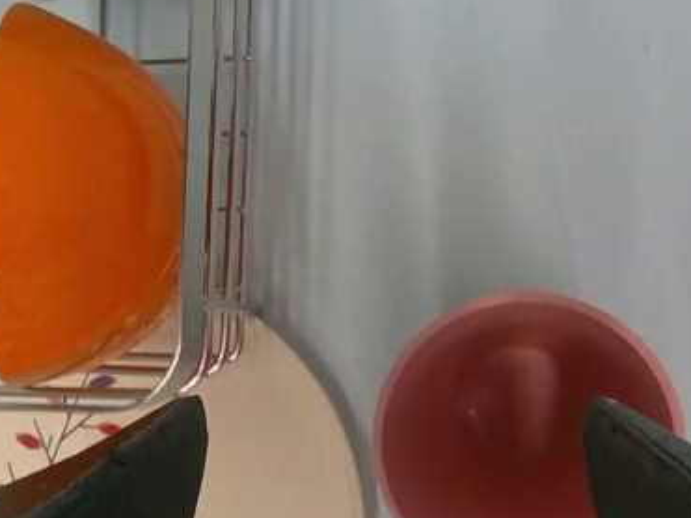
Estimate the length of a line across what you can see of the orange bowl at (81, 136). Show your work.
Physical span ~ 9.7 cm
Edge pixels: (72, 371), (82, 28)
Span in the image = sqrt((82 - 72)**2 + (371 - 28)**2) = 343 px
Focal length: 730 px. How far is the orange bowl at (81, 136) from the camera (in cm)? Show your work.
Depth = focal length * physical span / span in the image = 730 * 9.7 / 343 = 20.6 cm
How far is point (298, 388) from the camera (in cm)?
29.7
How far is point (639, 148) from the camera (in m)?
0.279
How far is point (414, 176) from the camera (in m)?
0.293
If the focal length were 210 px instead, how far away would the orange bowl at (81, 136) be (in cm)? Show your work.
Depth = focal length * physical span / span in the image = 210 * 9.7 / 343 = 5.9 cm
